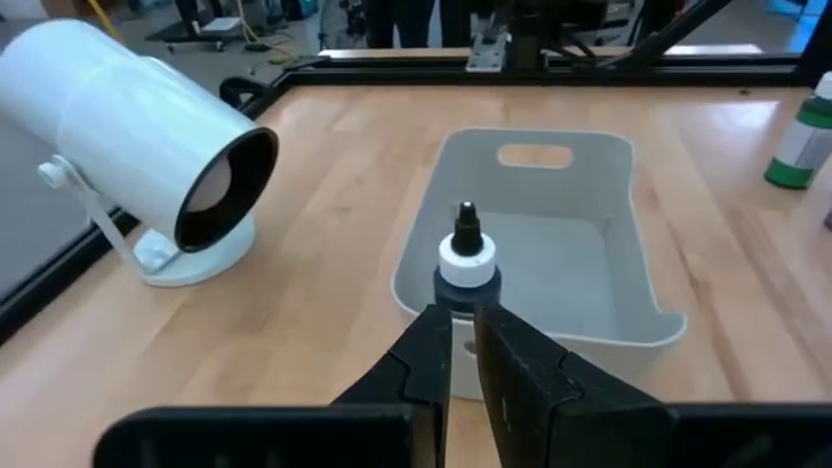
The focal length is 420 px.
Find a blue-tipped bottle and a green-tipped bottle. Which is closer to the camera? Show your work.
Blue-tipped bottle: pixel (466, 273), depth ≈ 19.7 cm
Green-tipped bottle: pixel (804, 150), depth ≈ 35.8 cm
Depths: 19.7 < 35.8
Closer: blue-tipped bottle
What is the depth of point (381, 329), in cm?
29.7
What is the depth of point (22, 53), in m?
0.27
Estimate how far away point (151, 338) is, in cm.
30.7
